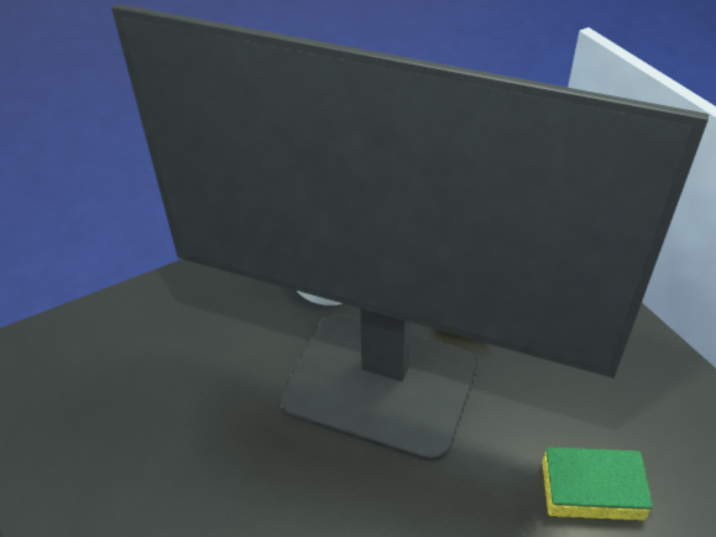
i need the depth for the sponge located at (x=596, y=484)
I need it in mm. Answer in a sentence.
The sponge located at (x=596, y=484) has a depth from the camera of 832 mm.
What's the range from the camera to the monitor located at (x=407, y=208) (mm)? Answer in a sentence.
Relative to the camera, the monitor located at (x=407, y=208) sits at a depth of 743 mm.
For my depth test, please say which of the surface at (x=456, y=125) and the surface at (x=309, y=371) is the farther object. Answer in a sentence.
Of the surface at (x=456, y=125) and the surface at (x=309, y=371), the camera is farther from the surface at (x=309, y=371).
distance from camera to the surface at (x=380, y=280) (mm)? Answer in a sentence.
In this image, the depth of the surface at (x=380, y=280) is roughly 829 mm.
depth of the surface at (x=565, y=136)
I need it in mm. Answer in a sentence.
As far as I can tell, the surface at (x=565, y=136) is 623 mm from the camera.
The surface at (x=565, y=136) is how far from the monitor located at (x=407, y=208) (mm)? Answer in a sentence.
Going straight from the monitor located at (x=407, y=208) to the surface at (x=565, y=136) covers 178 mm.
